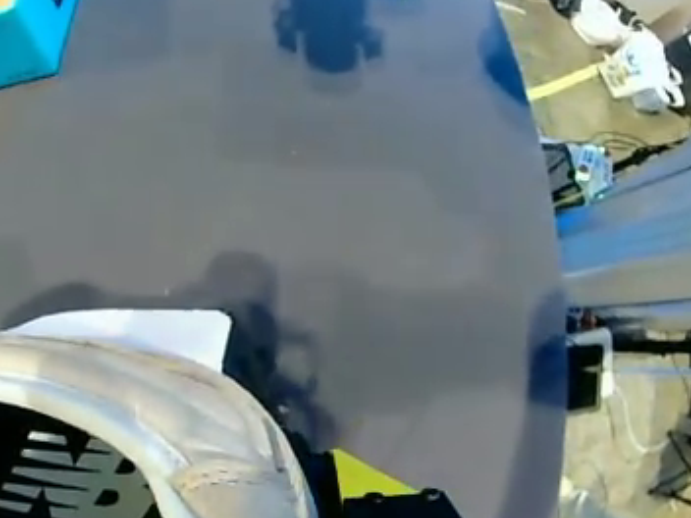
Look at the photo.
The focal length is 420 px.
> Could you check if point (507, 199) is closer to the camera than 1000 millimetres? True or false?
True.
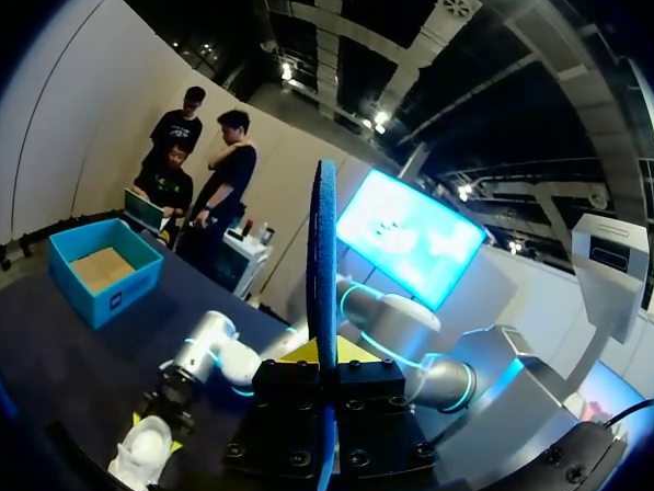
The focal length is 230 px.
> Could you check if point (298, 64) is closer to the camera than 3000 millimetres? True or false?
False.
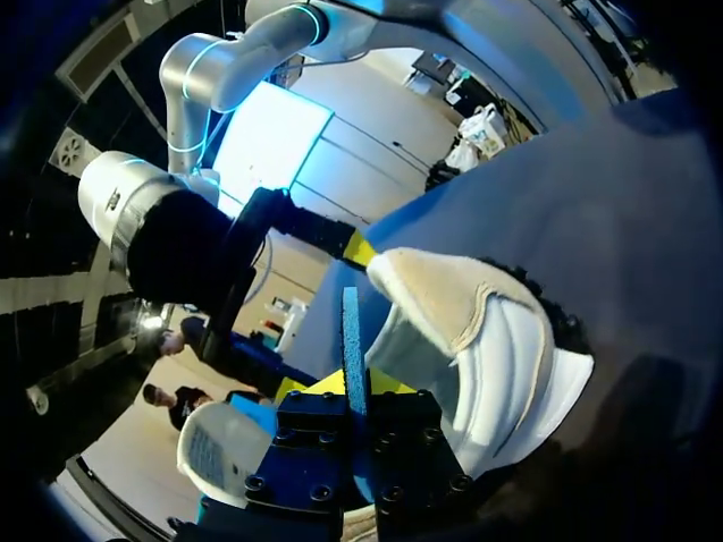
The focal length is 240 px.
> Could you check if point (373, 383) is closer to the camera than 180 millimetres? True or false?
True.
